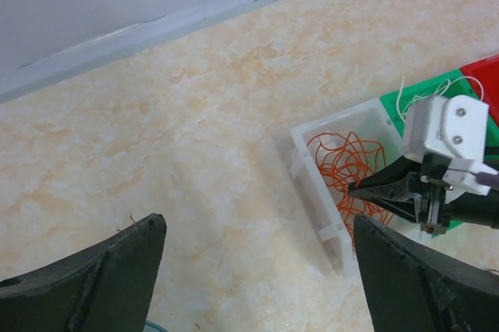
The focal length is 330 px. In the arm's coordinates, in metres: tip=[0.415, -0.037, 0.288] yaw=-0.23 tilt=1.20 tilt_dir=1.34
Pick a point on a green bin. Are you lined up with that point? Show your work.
Green bin: at (394, 105)
Where the gripper would land if lowered vertically: (255, 267)
Gap right in the picture ≈ 0.166 m
Gap up in the picture ≈ 0.183 m
Picture right, in the arm's axes = (cos(yaw), sin(yaw)) = (cos(-0.23), sin(-0.23)) = (0.974, -0.228)
Picture up, in the arm's axes = (-sin(yaw), cos(yaw)) = (0.228, 0.974)
Move = gap right × picture right + gap up × picture up = 0.166 × (0.974, -0.228) + 0.183 × (0.228, 0.974) = (0.203, 0.140) m
New position = tip + move = (0.415, -0.037) + (0.203, 0.140) = (0.618, 0.103) m
Length of the move = √(0.203² + 0.140²) = 0.247 m
Lined up (within 0.02 m)? 0.247 ≥ 0.02, so no
